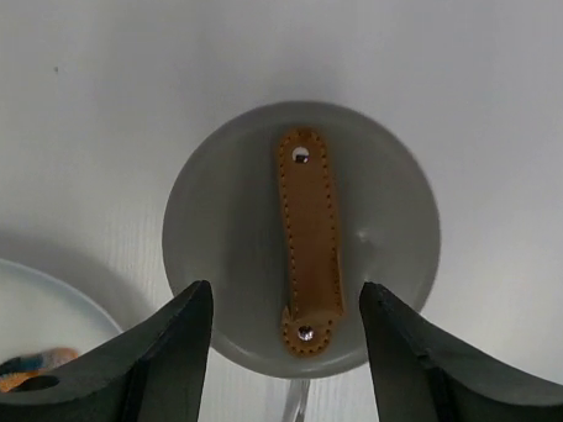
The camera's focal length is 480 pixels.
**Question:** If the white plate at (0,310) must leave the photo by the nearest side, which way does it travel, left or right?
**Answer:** Left.

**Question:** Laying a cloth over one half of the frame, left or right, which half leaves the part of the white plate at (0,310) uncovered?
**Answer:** Right.

